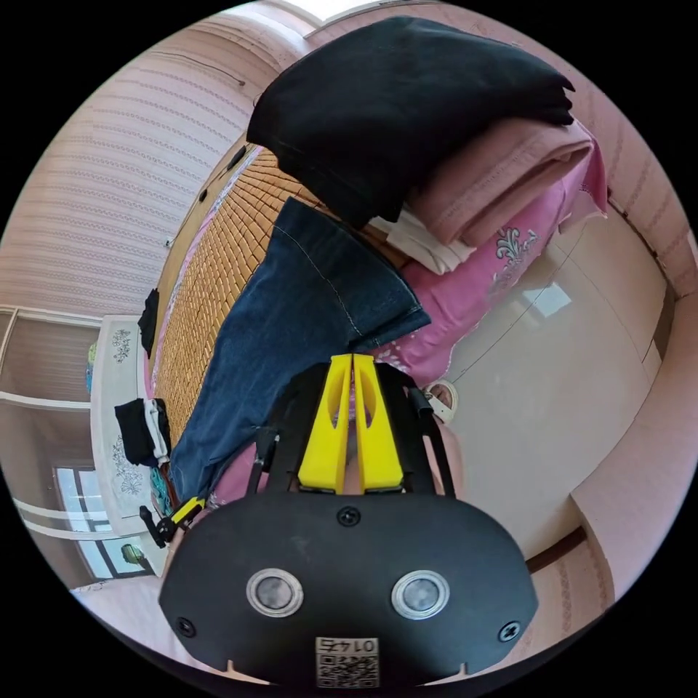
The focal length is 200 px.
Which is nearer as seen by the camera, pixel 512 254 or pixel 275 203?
pixel 512 254

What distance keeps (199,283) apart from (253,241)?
0.295 m

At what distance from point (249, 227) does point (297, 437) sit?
42.8cm

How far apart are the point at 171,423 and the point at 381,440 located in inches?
35.14

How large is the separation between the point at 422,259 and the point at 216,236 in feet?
1.919

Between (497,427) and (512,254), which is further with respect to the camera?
(497,427)

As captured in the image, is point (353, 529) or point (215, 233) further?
point (215, 233)

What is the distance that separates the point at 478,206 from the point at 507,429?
58.2 cm

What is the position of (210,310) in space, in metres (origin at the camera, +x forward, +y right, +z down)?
(0.389, -0.314, -0.105)

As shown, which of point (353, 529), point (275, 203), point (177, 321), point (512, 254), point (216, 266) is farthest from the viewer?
point (177, 321)

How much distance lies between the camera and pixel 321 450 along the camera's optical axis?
0.220 feet

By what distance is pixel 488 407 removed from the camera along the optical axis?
48.3 centimetres

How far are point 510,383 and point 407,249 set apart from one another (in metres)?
0.508

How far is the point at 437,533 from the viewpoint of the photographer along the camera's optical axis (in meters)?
0.038

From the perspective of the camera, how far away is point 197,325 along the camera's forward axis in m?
0.439

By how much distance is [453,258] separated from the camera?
14.6 cm

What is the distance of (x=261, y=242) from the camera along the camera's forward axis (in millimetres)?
295

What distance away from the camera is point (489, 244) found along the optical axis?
0.510 feet

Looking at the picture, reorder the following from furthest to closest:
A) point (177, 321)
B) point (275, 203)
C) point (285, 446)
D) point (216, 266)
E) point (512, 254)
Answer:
point (177, 321)
point (216, 266)
point (275, 203)
point (512, 254)
point (285, 446)

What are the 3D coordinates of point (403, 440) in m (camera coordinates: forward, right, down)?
(0.069, 0.019, 0.030)

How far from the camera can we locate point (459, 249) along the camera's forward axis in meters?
0.141

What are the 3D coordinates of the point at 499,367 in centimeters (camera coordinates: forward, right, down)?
(47.1, 40.7, 2.7)

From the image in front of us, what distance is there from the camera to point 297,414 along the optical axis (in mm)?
79
